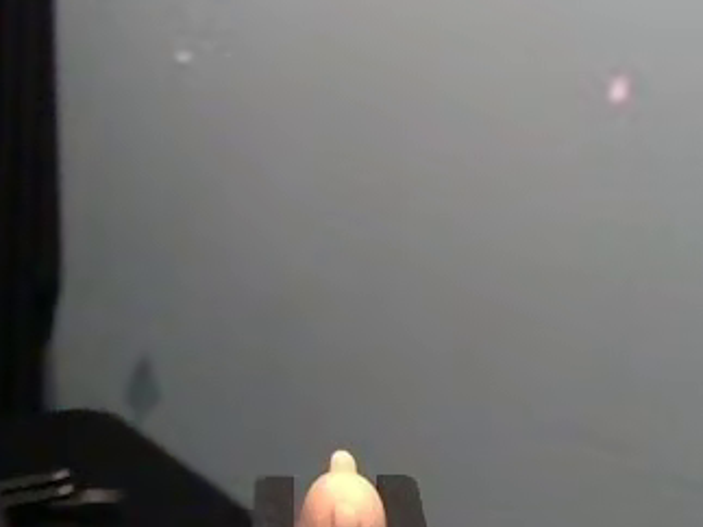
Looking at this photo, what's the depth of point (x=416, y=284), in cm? 56.5 cm.
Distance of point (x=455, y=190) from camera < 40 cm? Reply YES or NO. NO.
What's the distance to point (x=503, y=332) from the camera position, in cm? 51.7 cm.
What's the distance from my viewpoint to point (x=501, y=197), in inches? 20.1 in.
